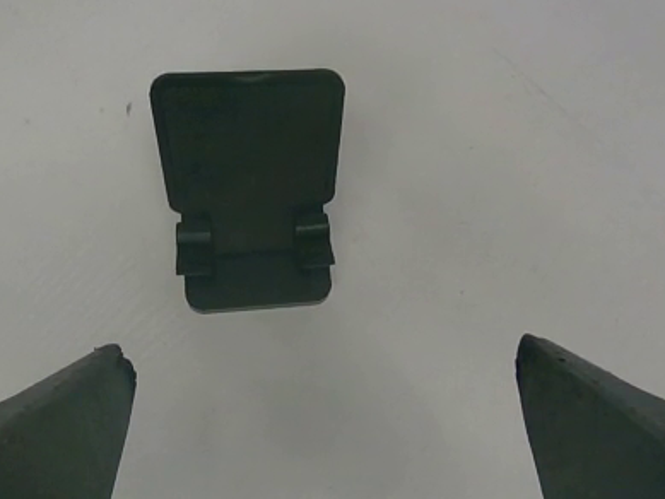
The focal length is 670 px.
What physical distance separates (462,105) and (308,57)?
8.8 centimetres

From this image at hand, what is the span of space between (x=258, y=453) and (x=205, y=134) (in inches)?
5.77

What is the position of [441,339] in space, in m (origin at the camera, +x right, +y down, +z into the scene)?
(0.054, 0.044, 0.326)

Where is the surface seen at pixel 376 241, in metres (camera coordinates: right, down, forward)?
(0.022, -0.004, 0.339)

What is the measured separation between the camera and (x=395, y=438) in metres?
0.31

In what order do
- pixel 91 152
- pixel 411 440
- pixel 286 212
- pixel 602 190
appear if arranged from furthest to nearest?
pixel 602 190, pixel 91 152, pixel 411 440, pixel 286 212

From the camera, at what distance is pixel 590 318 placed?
1.108ft

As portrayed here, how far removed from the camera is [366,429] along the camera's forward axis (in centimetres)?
30.9

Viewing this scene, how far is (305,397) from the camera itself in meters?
0.31

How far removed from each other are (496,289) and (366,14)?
17.1cm

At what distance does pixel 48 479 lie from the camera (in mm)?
104

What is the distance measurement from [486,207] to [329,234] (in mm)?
95

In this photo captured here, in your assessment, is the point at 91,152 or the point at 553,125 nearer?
the point at 91,152

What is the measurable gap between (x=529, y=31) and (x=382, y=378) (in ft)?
0.72

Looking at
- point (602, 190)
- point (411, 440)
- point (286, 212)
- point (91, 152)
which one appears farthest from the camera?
point (602, 190)

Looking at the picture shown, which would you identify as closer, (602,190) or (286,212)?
(286,212)

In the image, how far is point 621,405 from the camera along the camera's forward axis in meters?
0.10

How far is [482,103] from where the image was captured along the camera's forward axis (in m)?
0.37

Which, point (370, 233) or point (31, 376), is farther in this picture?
point (370, 233)

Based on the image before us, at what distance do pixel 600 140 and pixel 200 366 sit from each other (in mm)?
247

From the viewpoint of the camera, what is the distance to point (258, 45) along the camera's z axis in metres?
0.37

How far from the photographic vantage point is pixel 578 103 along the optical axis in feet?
1.24

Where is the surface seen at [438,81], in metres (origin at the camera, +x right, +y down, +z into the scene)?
(0.058, -0.092, 0.372)
